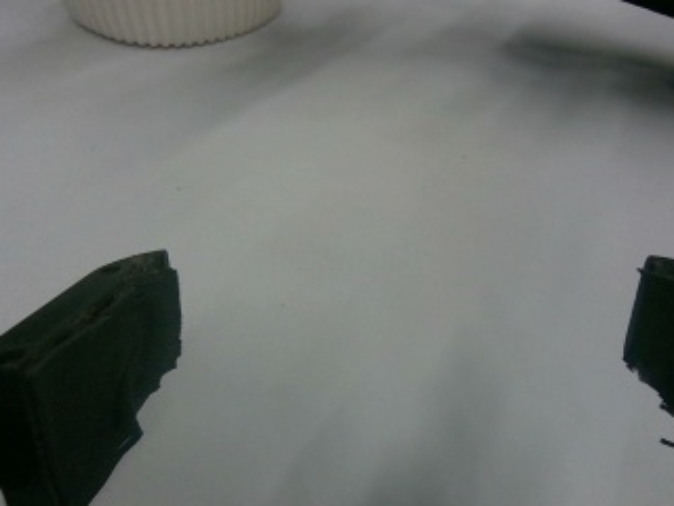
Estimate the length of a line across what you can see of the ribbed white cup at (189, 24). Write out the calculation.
Real size ~ 11.7 cm
Endpoints: (78, 24), (266, 24)
Size in pixels = 266 - 78 = 188 px
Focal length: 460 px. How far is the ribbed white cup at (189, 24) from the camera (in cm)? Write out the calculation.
Distance from the camera = focal length * real size / size in pixels = 460 * 11.7 / 188 = 28.6 cm
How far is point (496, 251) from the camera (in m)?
0.205
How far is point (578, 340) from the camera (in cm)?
17.9
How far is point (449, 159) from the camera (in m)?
0.247
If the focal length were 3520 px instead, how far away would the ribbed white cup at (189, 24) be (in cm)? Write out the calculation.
Distance from the camera = focal length * real size / size in pixels = 3520 * 11.7 / 188 = 219.1 cm
